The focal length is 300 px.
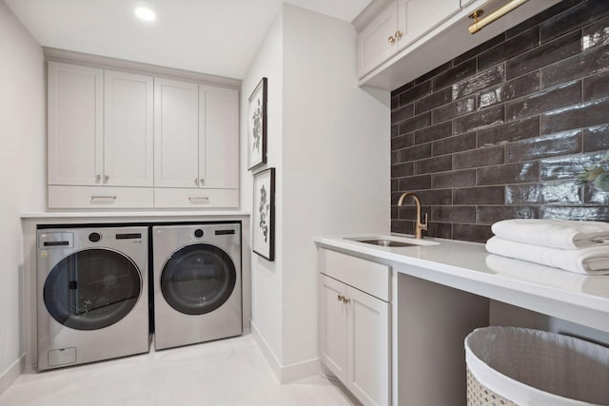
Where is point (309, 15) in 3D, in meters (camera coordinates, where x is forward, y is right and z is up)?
(1.95, 0.03, 1.22)

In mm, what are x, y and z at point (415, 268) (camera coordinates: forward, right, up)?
(1211, 448, -265)

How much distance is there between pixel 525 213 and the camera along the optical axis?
1420 mm

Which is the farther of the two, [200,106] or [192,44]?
[200,106]

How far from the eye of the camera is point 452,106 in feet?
5.89

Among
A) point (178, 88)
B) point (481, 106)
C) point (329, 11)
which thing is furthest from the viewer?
point (178, 88)

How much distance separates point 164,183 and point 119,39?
119cm

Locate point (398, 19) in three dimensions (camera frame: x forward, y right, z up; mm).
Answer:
(1688, 528, 1034)

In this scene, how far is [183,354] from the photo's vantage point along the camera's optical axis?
7.43 ft

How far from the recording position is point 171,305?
2.35m

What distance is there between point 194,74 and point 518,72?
259cm

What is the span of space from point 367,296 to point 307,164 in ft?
2.97

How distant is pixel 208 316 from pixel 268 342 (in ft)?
2.01

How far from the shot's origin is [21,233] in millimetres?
2016

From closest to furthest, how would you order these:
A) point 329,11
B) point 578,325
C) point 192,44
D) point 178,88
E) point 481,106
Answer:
1. point 578,325
2. point 481,106
3. point 329,11
4. point 192,44
5. point 178,88

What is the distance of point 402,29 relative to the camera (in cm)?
166

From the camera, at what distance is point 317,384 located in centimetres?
186

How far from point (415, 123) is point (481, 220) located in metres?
0.80

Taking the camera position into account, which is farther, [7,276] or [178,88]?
[178,88]

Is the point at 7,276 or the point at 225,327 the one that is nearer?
the point at 7,276

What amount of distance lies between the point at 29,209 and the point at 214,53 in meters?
1.82

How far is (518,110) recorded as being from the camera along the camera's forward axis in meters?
1.45

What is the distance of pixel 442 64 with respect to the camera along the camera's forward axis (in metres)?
1.83
